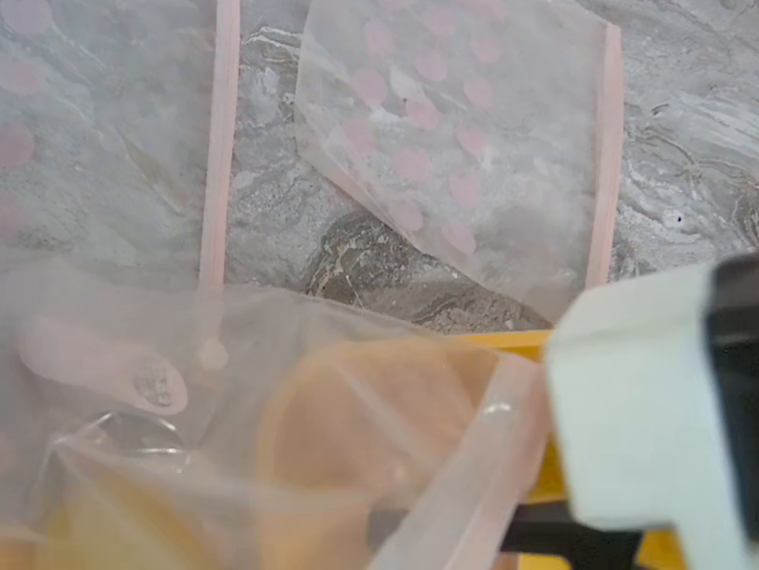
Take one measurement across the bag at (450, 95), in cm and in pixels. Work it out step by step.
True size ≈ 24.6 cm
Opposite edges: (310, 7), (618, 201)
Size in pixels = √((618 − 310)² + (201 − 7)²) = 364 px
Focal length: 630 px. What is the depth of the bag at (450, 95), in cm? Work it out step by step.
Depth = focal length × true size / size in pixels = 630 × 24.6 / 364 = 42.6 cm
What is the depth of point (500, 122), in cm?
42.8
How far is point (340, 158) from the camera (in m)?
0.377
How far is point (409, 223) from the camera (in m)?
0.382
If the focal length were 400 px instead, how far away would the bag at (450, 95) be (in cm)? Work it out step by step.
Depth = focal length × true size / size in pixels = 400 × 24.6 / 364 = 27.0 cm
